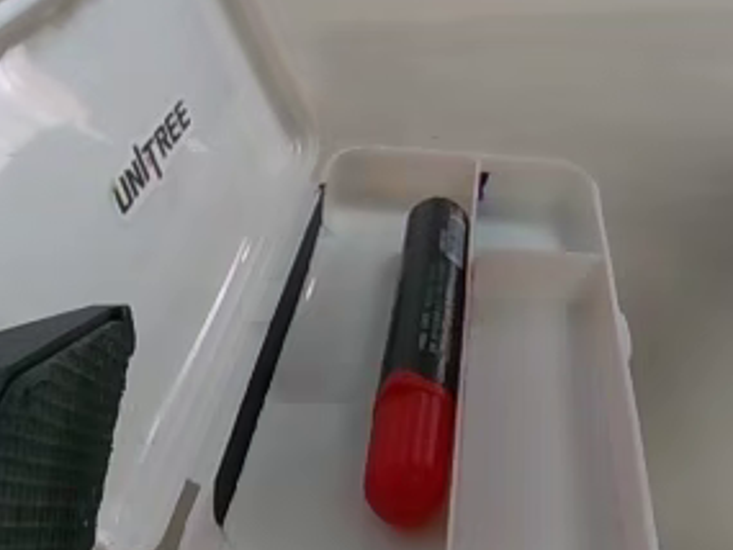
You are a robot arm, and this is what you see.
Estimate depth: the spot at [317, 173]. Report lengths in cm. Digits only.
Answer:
34.0
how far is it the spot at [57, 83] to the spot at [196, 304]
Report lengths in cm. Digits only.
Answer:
5.7
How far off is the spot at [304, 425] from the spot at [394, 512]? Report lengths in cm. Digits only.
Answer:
3.8
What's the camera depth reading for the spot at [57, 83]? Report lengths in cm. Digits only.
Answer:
20.3
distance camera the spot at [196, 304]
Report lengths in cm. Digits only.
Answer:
22.9
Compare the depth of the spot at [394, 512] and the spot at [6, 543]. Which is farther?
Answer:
spot at [394, 512]
